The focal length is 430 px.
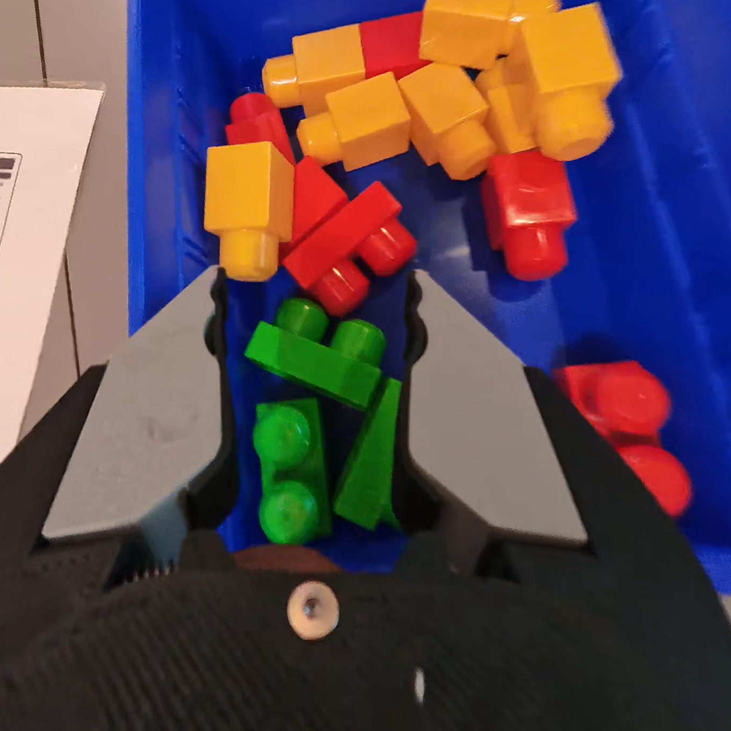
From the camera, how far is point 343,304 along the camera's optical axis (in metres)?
0.210

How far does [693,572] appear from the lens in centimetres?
6.7

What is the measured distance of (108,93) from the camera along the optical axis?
24.9 centimetres

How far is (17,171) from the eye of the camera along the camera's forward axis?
0.246m

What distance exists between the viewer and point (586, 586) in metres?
0.064

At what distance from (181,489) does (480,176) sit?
0.232 m

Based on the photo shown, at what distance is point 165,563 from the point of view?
2.72 inches

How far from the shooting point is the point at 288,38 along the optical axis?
0.722 ft

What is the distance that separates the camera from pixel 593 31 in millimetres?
177

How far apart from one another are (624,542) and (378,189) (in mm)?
178

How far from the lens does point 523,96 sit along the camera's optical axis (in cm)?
19.4

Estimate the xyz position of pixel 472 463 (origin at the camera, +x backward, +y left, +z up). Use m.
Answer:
(-0.077, -0.017, -0.015)

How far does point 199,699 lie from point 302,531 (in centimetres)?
14.9

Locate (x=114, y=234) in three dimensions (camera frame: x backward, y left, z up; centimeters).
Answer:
(-24.3, 15.8, 8.2)

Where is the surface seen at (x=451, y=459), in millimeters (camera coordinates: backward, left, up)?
(-77, -13, -15)
